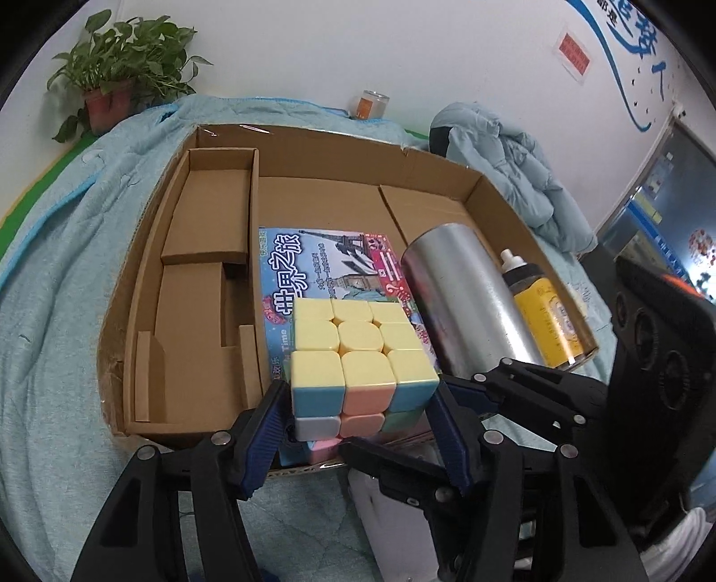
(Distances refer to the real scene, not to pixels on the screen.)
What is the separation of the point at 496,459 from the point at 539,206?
641 millimetres

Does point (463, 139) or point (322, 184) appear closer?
point (322, 184)

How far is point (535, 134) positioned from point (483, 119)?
0.79 m

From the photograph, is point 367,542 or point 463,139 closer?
point 367,542

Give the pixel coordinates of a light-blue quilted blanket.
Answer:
[58, 278]

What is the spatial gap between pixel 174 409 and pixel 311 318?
10.4 centimetres

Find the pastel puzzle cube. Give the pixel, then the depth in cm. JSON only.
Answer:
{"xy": [358, 358], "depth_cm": 10.3}

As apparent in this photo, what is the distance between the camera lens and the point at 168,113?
1.155 ft

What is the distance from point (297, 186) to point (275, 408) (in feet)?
1.07

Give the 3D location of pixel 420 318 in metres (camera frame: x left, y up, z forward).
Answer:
(-0.052, -0.006, 0.226)

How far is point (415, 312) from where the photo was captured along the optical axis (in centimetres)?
22.8

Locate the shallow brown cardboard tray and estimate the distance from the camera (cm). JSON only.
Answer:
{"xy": [148, 287], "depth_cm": 14.2}

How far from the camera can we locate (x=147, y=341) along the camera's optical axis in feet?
0.40

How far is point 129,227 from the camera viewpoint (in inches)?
8.88

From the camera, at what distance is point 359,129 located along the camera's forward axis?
24.24 inches

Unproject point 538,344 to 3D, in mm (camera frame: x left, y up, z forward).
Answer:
(-164, -30, 211)

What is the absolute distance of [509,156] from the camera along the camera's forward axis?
0.49m

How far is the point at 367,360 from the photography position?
0.339 ft

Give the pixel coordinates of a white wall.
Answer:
(291, 49)

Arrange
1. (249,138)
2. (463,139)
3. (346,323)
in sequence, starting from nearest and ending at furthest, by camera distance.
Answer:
(346,323), (249,138), (463,139)

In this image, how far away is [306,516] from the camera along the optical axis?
5.71 inches
